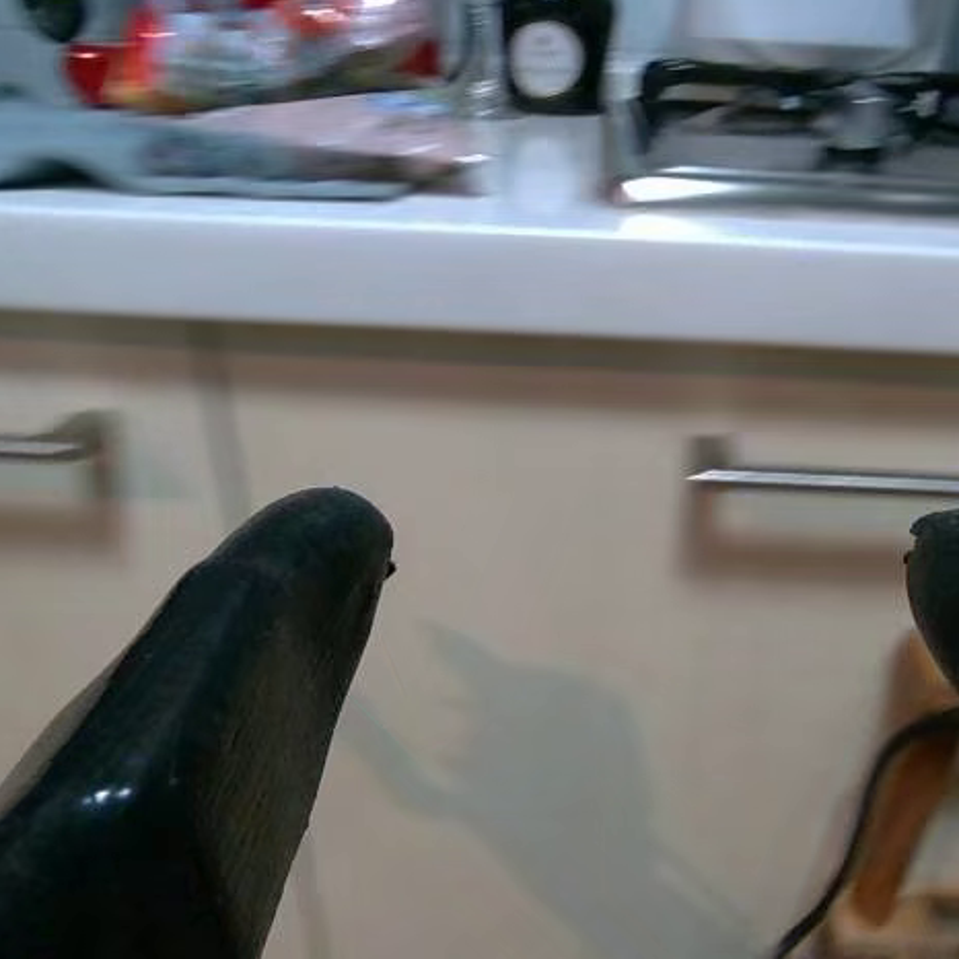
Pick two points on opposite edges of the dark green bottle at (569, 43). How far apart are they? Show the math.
Real span ≈ 8.3 cm
Opposite edges: (505, 43), (608, 43)
Apparent span = 608 − 505 = 103 px
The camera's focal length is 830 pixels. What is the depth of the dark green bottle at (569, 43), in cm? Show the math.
Distance = focal length × real span ÷ apparent span = 830 × 8.3 ÷ 103 = 66.9 cm
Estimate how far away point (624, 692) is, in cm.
37.8
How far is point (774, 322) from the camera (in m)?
0.28
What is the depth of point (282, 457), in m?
0.33
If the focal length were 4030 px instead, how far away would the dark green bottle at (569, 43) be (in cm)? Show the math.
Distance = focal length × real span ÷ apparent span = 4030 × 8.3 ÷ 103 = 324.7 cm
